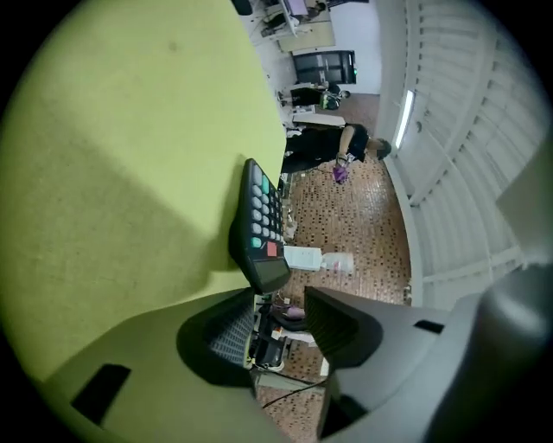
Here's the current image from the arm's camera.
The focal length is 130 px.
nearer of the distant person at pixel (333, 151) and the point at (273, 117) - the point at (273, 117)
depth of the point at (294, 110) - 342cm
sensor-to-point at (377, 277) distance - 170cm
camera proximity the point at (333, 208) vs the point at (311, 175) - the point at (333, 208)
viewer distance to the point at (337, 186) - 263cm
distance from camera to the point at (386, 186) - 229cm
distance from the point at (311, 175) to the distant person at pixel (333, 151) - 180cm
